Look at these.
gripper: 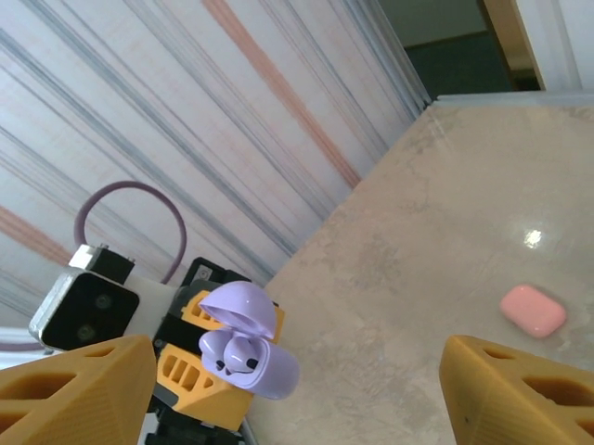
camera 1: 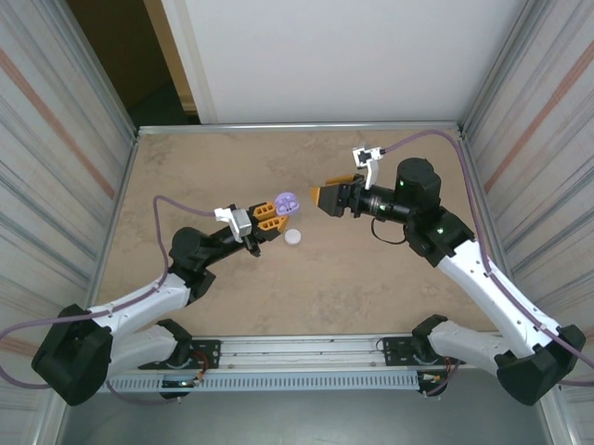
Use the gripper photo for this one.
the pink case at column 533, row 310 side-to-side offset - 25.3cm right
